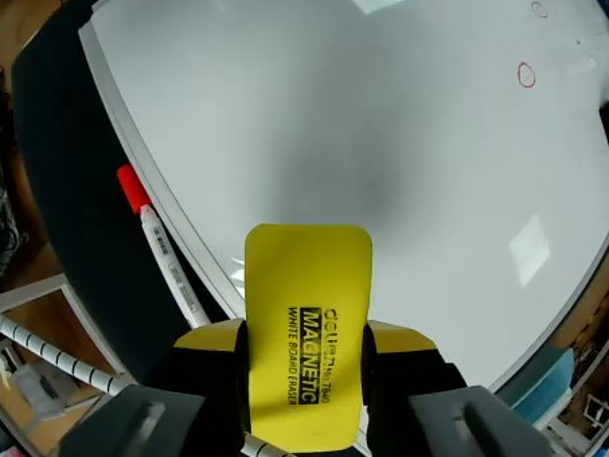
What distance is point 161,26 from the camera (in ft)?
0.571

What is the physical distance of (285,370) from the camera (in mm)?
92

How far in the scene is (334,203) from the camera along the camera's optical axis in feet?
0.640

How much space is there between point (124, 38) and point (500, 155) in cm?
35.3

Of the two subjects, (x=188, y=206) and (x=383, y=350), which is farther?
(x=188, y=206)

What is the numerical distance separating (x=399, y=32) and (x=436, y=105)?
0.230 feet

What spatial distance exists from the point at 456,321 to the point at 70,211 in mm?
347

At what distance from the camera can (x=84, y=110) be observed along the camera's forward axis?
0.177 meters

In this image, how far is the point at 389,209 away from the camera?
19.7 cm

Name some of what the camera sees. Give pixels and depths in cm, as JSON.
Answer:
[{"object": "yellow eraser", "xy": [307, 329], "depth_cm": 9.2}]

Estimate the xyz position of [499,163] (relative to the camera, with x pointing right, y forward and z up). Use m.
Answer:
(0.170, 0.199, 0.052)

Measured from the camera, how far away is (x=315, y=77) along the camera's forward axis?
186 millimetres

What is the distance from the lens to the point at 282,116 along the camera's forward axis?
0.188m

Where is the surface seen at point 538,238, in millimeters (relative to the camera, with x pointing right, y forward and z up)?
(229, 209, -17)

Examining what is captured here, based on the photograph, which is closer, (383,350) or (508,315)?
(383,350)

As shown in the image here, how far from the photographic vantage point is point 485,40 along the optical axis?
0.618 feet

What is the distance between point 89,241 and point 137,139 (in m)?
0.097

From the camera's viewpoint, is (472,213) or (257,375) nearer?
(257,375)
